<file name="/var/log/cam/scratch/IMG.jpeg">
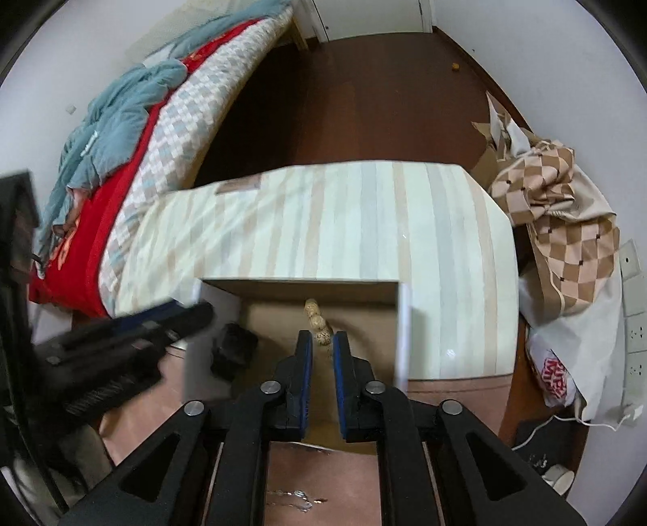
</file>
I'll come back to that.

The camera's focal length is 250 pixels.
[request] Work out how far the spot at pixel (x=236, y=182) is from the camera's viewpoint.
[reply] 33.3 centimeters
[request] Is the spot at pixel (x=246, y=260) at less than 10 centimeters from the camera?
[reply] no
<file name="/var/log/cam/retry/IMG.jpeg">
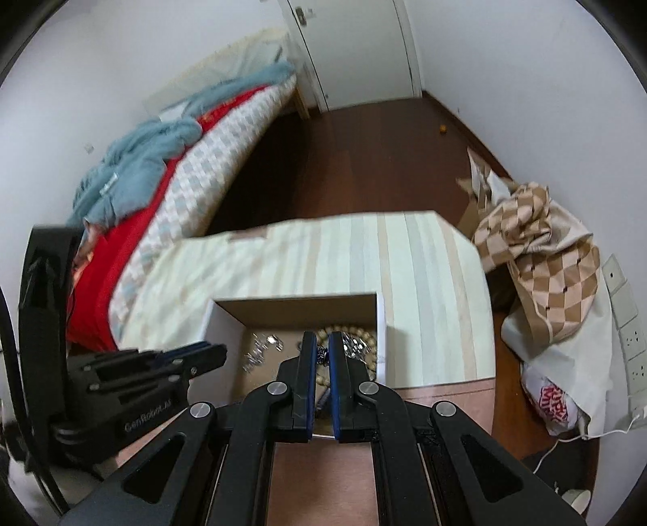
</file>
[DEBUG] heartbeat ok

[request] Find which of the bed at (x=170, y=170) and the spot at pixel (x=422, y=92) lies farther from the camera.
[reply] the spot at pixel (x=422, y=92)
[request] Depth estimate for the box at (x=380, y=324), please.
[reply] 18.7 centimeters
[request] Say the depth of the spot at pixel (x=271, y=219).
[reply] 115.9 centimeters
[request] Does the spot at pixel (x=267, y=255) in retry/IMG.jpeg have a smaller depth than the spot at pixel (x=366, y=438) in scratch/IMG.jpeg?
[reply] no
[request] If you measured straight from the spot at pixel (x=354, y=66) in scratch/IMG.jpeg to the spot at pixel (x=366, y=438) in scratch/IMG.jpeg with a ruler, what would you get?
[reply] 168.4 centimeters
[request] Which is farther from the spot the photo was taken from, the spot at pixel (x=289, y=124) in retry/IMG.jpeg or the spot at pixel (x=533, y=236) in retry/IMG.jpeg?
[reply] the spot at pixel (x=289, y=124) in retry/IMG.jpeg
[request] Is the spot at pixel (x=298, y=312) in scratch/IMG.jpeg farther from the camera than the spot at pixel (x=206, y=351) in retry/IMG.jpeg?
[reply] yes
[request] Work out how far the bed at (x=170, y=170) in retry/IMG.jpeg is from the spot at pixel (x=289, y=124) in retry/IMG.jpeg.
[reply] 161.4 centimeters
